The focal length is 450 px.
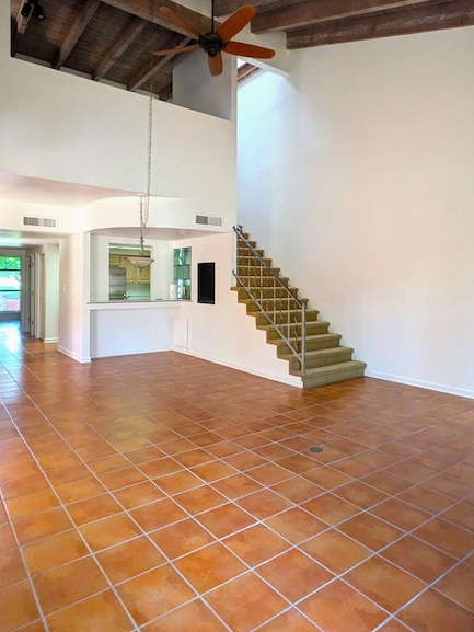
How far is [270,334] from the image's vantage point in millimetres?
6722

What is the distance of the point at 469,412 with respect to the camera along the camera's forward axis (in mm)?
5164

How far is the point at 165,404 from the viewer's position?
5.42m

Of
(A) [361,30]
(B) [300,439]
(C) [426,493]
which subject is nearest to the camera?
(C) [426,493]

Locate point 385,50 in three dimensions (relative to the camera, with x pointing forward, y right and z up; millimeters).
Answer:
(6195, 2187, 3890)

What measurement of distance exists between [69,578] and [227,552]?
832 mm

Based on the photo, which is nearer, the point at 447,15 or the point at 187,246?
the point at 447,15

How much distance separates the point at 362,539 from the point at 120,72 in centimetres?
864

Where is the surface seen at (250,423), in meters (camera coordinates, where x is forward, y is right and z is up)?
(4.80, 0.14, -1.11)

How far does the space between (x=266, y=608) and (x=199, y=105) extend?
23.2ft

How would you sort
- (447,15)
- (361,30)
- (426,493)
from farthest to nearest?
(361,30) → (447,15) → (426,493)

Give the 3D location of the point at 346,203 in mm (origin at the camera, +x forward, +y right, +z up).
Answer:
(6910, 1742, 1802)

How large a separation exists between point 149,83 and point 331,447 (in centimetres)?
800

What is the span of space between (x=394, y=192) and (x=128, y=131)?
378 cm

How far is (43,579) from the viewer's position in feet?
7.89

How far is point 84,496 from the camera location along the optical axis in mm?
3249

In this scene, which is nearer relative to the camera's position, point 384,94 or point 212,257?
point 384,94

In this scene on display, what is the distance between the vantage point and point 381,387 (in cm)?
622

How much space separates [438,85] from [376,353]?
12.5 ft

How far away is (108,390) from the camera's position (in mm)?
6011

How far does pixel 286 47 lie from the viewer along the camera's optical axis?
7506mm

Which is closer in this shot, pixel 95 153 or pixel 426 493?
pixel 426 493

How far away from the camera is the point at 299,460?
3873 millimetres
